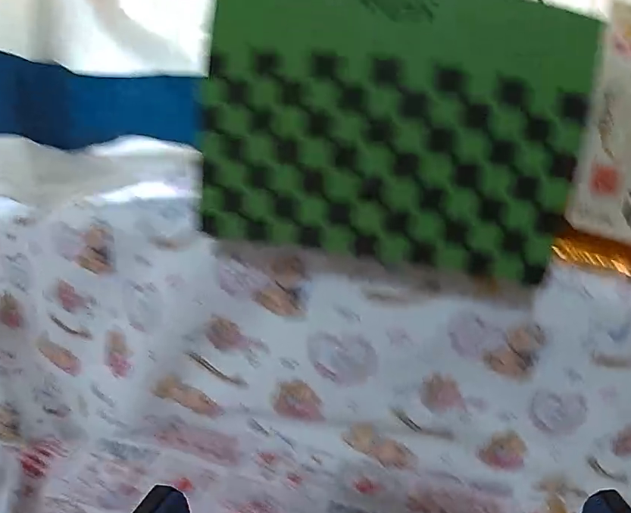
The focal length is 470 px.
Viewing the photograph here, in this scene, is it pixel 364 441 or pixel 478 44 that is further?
pixel 364 441

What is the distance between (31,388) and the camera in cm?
34.2

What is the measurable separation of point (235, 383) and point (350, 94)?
0.183 meters

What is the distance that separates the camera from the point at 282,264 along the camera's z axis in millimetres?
249

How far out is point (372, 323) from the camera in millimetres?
245

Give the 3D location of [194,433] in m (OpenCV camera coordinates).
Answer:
(-0.085, 0.116, 0.292)

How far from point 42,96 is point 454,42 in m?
0.264

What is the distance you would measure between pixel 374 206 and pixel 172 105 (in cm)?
16.6

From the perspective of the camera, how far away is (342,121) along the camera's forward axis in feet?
0.645

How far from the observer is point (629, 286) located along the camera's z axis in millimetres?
214

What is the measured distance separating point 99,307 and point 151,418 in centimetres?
8.5

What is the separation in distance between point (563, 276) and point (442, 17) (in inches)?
5.63

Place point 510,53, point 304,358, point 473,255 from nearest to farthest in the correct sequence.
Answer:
point 510,53 < point 473,255 < point 304,358

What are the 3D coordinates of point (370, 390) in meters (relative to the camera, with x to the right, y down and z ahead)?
(0.031, 0.077, 0.258)

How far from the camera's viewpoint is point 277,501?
0.240m

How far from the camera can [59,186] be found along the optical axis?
0.289m

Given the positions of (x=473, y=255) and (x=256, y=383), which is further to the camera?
(x=256, y=383)

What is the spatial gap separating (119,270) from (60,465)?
0.140 meters

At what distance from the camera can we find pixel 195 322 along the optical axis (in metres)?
0.271

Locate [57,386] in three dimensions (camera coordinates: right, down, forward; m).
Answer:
(-0.218, 0.094, 0.333)

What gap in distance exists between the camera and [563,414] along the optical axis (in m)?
0.233

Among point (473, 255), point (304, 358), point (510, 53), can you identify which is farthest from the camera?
point (304, 358)

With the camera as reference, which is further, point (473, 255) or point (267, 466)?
point (267, 466)
